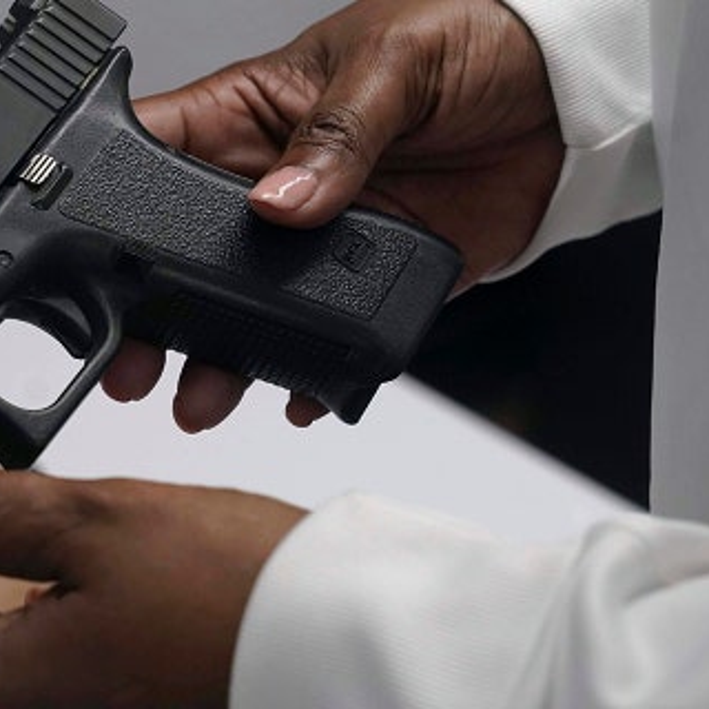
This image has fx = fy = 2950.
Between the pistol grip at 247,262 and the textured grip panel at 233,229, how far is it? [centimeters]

1.0 centimetres

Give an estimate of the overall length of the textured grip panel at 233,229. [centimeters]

9.0 centimetres

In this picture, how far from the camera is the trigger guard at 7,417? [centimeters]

76.1 centimetres

